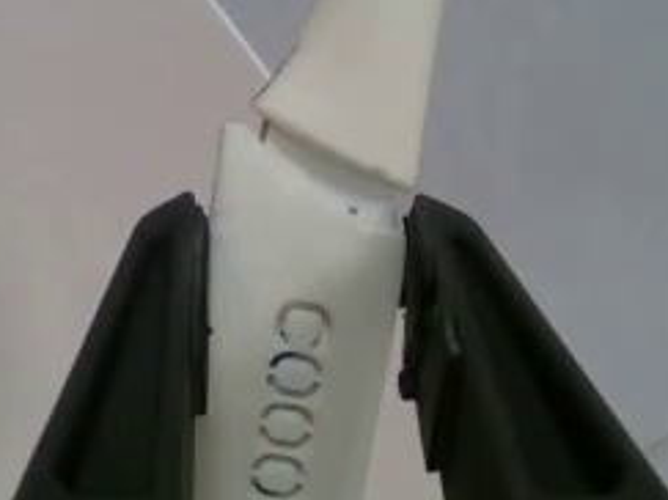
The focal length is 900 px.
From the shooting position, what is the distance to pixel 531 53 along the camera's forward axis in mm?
578

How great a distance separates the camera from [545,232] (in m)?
0.590

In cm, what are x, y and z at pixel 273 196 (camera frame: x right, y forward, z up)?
(-0.8, 11.0, 0.7)

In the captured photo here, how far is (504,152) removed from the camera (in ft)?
1.979

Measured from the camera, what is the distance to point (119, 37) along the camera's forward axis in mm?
614

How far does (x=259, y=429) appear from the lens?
0.121 meters

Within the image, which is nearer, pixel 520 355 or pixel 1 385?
pixel 520 355

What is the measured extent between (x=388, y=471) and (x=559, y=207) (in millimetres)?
204

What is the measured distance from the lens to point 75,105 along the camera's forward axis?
551 mm

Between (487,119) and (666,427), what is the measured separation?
22.2 cm

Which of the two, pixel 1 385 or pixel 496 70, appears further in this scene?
pixel 496 70

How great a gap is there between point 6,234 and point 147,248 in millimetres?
388

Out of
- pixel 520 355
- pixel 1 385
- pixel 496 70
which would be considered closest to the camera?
pixel 520 355

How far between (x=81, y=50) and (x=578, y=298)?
36.4 centimetres

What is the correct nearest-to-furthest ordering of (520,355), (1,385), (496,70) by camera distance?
(520,355) → (1,385) → (496,70)

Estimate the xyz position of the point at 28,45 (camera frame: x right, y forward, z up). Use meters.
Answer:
(-0.201, 0.567, 0.134)

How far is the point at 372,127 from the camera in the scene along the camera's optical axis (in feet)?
0.351

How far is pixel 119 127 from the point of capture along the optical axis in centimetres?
55.8

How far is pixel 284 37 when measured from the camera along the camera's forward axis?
2.325 feet

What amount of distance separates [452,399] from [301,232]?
0.028 m

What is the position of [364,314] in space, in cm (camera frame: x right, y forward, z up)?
(0.3, 11.7, -0.8)

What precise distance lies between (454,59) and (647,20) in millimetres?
135

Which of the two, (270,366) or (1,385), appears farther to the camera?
(1,385)
